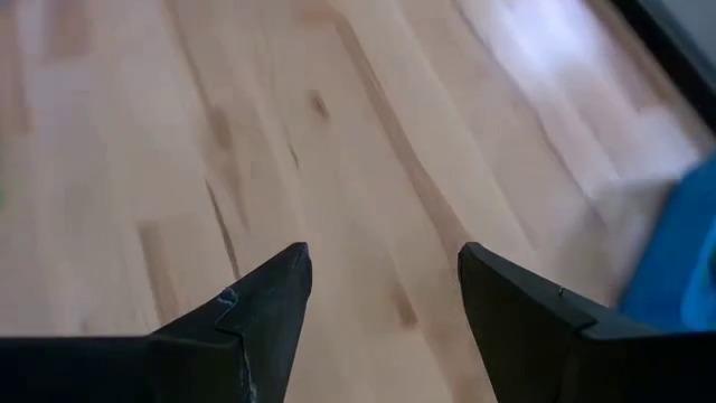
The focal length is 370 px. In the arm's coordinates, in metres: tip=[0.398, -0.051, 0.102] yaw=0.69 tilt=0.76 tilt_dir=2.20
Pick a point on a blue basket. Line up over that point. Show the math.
Blue basket: at (682, 246)
Where the gripper would land: (362, 303)
Error right in the picture ≈ 0.173 m
Error up in the picture ≈ 0.028 m
Picture right, in the arm's axes = (cos(yaw), sin(yaw)) = (cos(0.69), sin(0.69)) = (0.771, 0.637)
Picture up, in the arm's axes = (-sin(yaw), cos(yaw)) = (-0.637, 0.771)
Move = error right · picture right + error up · picture up = 0.173 · (0.771, 0.637) + 0.028 · (-0.637, 0.771) = (0.116, 0.132) m
Goal = tip + move = (0.398, -0.051) + (0.116, 0.132) = (0.514, 0.081) m
Distance to move = √(0.116² + 0.132²) = 0.176 m
Lined up before the move (within 0.02 m)? 0.176 ≥ 0.02, so no
